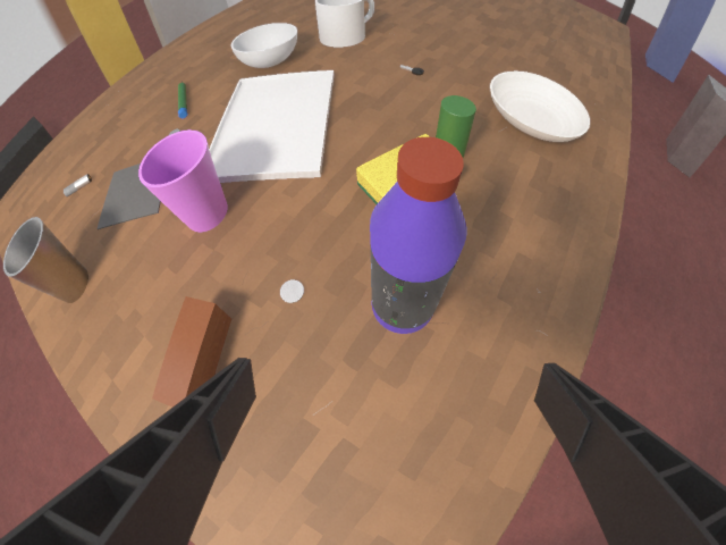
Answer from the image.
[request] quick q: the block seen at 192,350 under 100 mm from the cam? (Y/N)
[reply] N
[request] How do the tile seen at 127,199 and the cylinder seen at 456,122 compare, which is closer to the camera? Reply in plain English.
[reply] Pretty sure it's the cylinder.
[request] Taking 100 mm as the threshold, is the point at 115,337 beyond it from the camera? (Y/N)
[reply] Y
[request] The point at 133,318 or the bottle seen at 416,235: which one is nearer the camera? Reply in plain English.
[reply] The closer one is the bottle seen at 416,235.
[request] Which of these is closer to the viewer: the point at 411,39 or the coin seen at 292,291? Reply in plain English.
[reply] That's the coin seen at 292,291.
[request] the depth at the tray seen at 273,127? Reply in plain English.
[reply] 416 mm.
